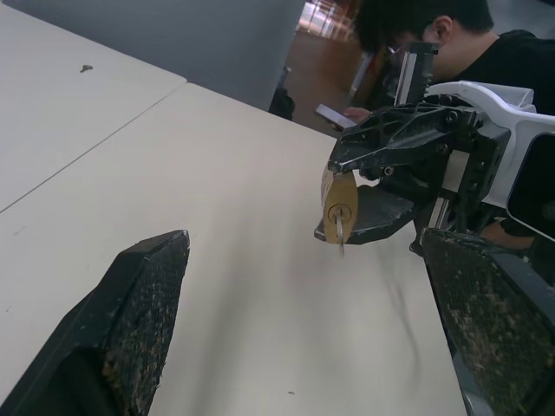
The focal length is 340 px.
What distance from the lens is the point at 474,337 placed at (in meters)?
0.076

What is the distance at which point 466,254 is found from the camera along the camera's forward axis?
0.259 feet

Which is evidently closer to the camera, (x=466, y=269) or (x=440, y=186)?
(x=466, y=269)

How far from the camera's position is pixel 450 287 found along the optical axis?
0.283 feet

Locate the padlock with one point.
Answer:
(340, 201)

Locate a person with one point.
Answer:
(434, 35)

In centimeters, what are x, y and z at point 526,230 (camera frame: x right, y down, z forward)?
(12.7, 1.1, 17.1)

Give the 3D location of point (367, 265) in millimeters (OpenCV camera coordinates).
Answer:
(90, 56, 341)

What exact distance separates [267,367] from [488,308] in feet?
0.592

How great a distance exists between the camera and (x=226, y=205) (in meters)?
0.341

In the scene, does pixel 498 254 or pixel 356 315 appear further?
pixel 356 315

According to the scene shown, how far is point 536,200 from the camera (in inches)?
5.78

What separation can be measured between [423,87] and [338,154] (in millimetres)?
80

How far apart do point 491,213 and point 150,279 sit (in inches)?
6.55

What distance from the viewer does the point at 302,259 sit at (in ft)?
1.035

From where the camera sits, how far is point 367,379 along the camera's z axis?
24.0 cm

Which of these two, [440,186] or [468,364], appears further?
[440,186]

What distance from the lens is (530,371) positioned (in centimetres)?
6.1
